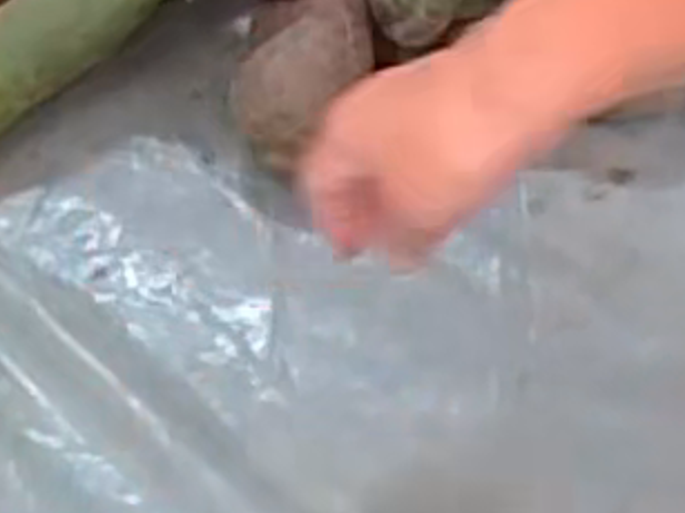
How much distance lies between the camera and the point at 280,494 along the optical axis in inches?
26.38

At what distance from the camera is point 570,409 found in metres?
0.702

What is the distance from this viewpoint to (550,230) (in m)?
0.762

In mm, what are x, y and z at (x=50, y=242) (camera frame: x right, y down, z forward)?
(-149, -7, 734)

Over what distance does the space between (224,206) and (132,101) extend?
0.088 m

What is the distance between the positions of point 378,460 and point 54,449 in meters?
0.150

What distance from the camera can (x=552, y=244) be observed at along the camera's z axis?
29.80 inches

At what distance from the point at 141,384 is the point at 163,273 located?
65 mm

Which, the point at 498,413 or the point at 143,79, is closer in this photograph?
the point at 498,413

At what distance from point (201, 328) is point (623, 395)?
206mm

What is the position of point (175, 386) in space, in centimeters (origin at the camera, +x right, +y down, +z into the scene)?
(-8.0, 6.3, 69.8)

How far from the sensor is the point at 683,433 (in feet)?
2.306

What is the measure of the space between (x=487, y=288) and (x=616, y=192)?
0.314 feet

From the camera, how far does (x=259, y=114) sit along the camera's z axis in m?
0.700

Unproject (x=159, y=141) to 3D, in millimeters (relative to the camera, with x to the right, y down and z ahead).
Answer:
(-98, -61, 769)

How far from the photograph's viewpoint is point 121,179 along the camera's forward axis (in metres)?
0.759

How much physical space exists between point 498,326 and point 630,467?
0.091m

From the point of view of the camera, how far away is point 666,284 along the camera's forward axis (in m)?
0.748

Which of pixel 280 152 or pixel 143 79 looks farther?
pixel 143 79

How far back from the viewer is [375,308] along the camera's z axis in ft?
2.368
